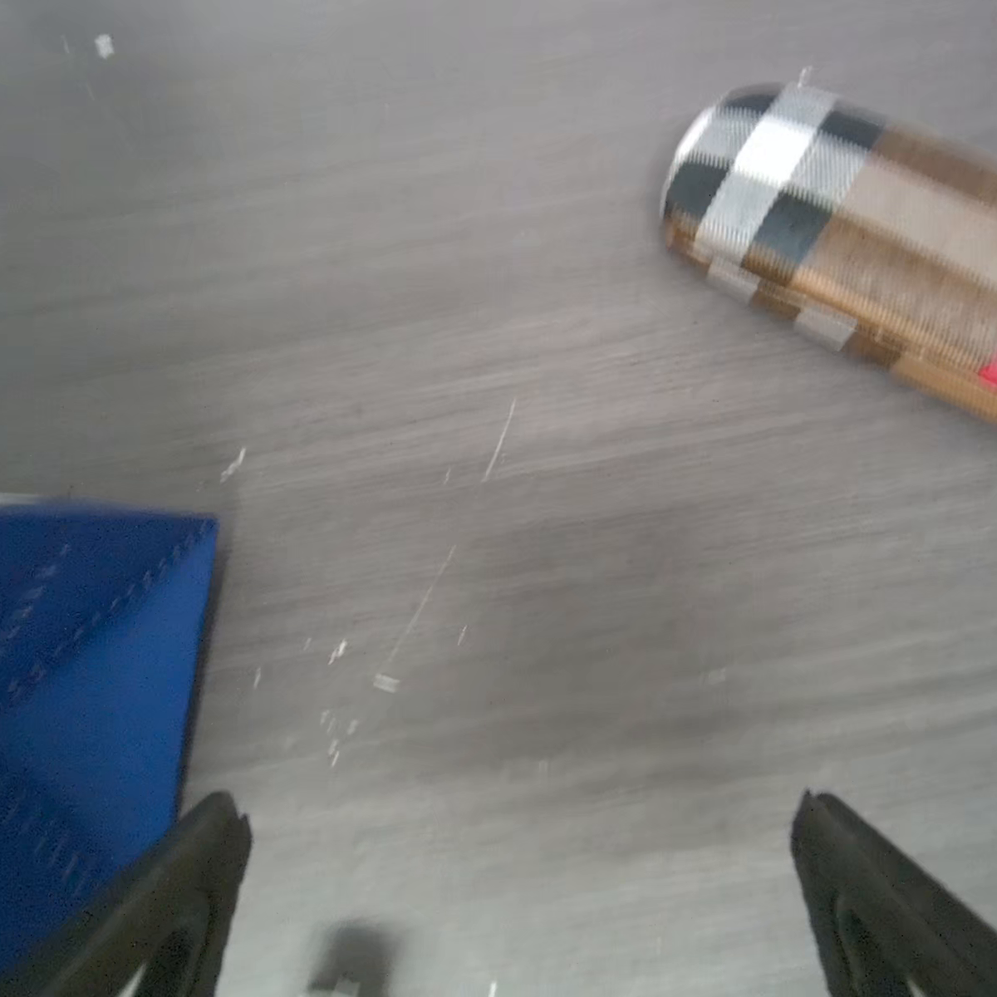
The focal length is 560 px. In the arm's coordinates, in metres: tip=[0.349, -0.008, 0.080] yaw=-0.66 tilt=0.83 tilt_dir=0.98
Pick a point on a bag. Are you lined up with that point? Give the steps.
Bag: at (940, 267)
Where the gripper would land if lowered vertically: (557, 784)
Offset right in the picture ≈ 0.113 m
Offset up in the picture ≈ 0.131 m
Picture right, in the arm's axes = (cos(yaw), sin(yaw)) = (cos(-0.66), sin(-0.66)) = (0.790, -0.613)
Picture up, in the arm's axes = (-sin(yaw), cos(yaw)) = (0.613, 0.790)
Move = offset right · picture right + offset up · picture up = 0.113 · (0.790, -0.613) + 0.131 · (0.613, 0.790) = (0.170, 0.034) m
Goal = tip + move = (0.349, -0.008) + (0.170, 0.034) = (0.519, 0.026) m
Distance to move = √(0.170² + 0.034²) = 0.173 m
Lined up (within 0.02 m)? 0.173 ≥ 0.02, so no
